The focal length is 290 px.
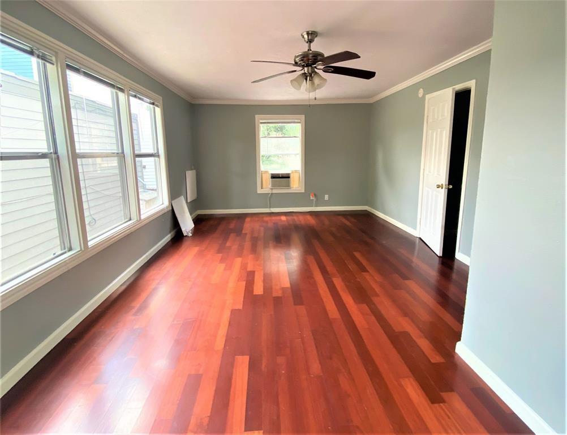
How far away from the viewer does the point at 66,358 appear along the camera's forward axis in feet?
6.30

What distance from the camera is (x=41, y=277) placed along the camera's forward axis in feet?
6.26

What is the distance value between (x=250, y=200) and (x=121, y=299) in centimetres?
399

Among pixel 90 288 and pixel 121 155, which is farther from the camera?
pixel 121 155

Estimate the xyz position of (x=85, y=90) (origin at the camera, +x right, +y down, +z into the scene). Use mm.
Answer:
(-1765, -1126, 2541)

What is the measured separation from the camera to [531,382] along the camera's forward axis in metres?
1.40

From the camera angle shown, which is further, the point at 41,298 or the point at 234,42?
the point at 234,42

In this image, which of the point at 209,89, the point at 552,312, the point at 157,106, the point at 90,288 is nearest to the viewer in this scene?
the point at 552,312

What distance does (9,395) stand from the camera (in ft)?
5.32

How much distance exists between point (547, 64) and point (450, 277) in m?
2.35

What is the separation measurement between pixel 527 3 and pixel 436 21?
1266mm

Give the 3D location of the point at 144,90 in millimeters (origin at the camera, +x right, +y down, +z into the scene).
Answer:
(-1758, -1601, 3613)

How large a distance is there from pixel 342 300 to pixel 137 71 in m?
3.53

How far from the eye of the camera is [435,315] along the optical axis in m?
2.38

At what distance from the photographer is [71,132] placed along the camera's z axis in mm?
2236

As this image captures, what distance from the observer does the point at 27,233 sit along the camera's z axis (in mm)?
1912

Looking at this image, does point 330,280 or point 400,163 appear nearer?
point 330,280

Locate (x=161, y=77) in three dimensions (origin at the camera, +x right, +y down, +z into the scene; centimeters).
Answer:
(-176, -201, 411)

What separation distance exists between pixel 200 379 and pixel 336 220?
4.38 metres

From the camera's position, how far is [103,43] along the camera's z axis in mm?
2717

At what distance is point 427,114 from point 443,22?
179 cm

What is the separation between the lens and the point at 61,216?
7.34ft

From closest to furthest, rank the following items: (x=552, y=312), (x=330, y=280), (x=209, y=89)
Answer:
(x=552, y=312)
(x=330, y=280)
(x=209, y=89)
